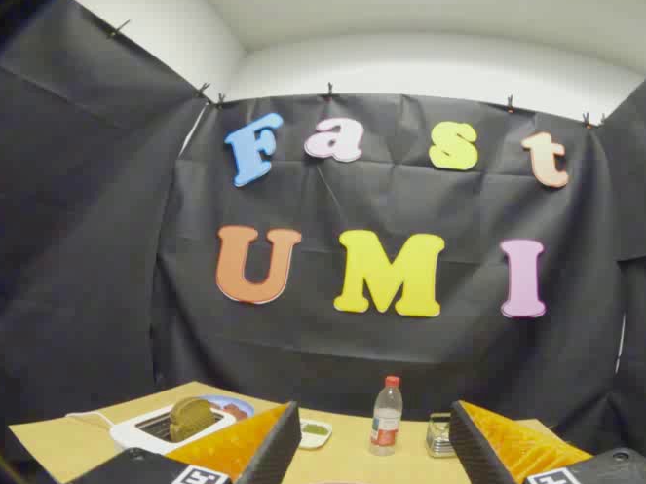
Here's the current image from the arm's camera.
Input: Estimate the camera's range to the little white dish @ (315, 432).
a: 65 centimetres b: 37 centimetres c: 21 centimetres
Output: a
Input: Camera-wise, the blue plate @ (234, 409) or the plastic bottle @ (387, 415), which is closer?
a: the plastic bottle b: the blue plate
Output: a
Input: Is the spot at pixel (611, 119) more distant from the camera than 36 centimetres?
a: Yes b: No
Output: a
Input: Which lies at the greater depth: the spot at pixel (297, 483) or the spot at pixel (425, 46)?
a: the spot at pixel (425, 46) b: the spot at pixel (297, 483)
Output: a
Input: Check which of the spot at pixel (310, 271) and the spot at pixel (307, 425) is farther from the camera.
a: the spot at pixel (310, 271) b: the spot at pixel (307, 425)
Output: a
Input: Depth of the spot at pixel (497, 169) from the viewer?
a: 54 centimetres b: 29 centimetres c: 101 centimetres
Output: c
